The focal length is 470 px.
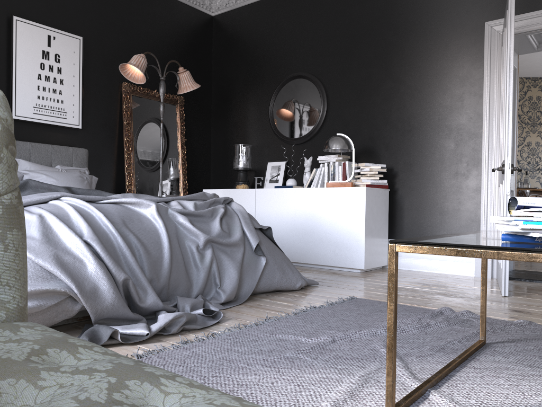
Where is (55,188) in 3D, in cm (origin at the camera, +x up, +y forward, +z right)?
(16, 308, -142)

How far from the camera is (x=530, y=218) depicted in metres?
1.34

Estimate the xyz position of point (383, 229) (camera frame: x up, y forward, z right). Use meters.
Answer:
(-0.18, 5.11, 1.22)

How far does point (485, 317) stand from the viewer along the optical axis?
90.3 inches

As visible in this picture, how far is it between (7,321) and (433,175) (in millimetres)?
4669

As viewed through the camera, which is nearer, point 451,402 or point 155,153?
point 451,402

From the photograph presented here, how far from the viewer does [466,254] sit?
4.32 feet

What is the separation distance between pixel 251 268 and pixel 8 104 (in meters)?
2.47

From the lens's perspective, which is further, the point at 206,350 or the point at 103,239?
the point at 103,239

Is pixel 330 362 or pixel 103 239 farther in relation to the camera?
pixel 103 239

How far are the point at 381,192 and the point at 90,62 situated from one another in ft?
12.1

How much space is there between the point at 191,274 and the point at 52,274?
94 cm

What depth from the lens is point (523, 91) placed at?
1137cm

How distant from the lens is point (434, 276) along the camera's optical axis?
4.65 m

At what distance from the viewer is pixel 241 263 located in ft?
10.9

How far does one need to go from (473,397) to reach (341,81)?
4.63m

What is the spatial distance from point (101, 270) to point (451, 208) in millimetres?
3707

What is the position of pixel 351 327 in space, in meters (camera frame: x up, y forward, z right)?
(-0.63, 2.58, 0.44)

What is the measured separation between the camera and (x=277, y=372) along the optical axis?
187cm

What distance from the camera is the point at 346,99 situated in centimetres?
565

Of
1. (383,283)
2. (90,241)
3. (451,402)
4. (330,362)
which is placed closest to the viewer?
(451,402)

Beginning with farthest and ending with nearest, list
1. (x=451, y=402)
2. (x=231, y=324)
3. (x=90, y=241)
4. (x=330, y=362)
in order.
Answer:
(x=231, y=324) → (x=90, y=241) → (x=330, y=362) → (x=451, y=402)

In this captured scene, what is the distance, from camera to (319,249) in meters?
5.11
